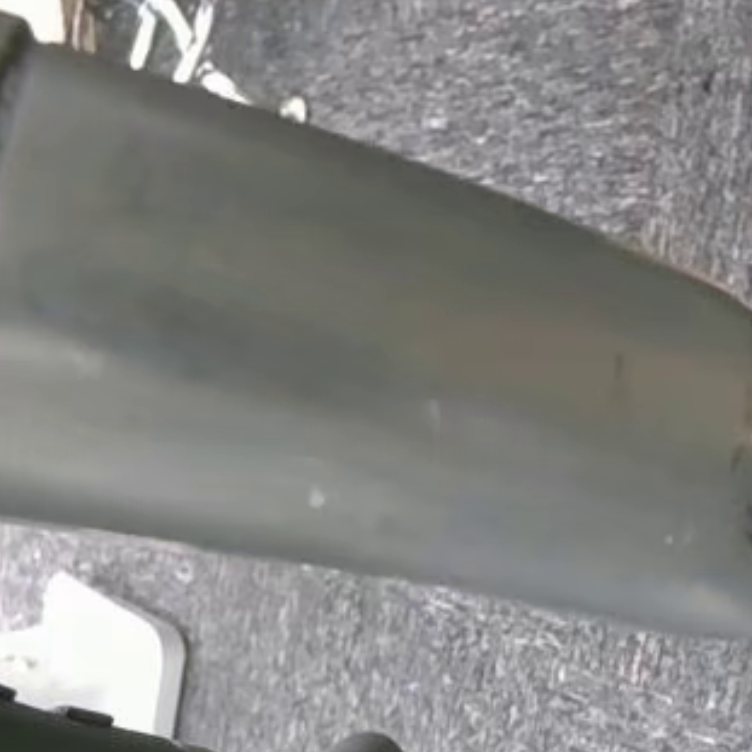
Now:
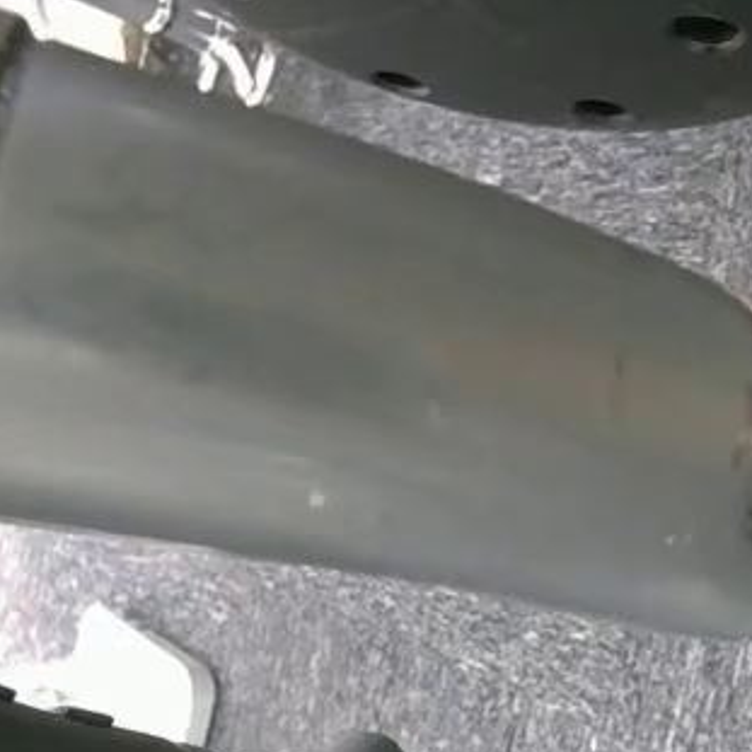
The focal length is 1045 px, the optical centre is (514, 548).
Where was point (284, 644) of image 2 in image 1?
[251, 599]
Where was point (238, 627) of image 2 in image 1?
[205, 586]
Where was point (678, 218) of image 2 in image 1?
[623, 151]
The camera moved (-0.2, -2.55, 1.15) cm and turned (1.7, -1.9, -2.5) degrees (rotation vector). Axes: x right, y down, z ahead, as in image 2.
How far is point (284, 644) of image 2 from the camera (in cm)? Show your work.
Same point in image 1: (251, 599)
Lens distortion: small
Corrected for the turn = (251, 599) rotated by (-1.7, 1.9, 2.5) degrees = (285, 619)
Parallax in y = 619 - 644 = -25 px
Pixels from centre = 619 - 548 = 71 px
Depth = (focal length * move down - pixels from centre * move ahead) / parallax = (1045 * (-2.55) - 71 * 1.15) / (-25) = (-2664.75 - 81.65) / (-25) = -2746.4 / (-25) = 109.9 cm
